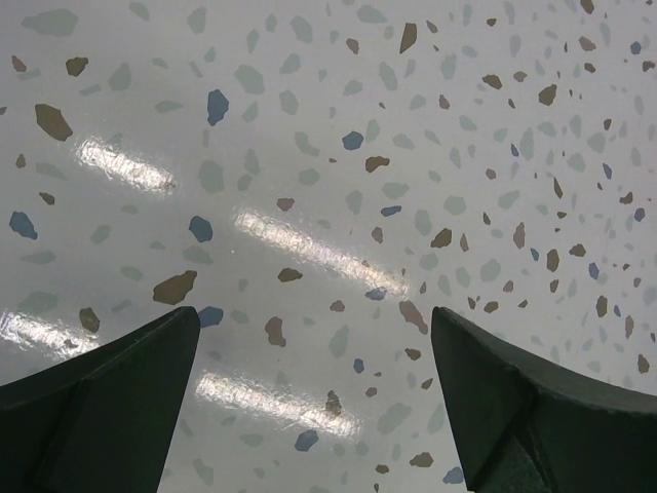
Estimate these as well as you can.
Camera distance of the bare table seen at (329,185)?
About 26.0 cm.
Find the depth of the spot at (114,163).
Close to 21.6 cm.
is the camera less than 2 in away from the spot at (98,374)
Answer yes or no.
No.
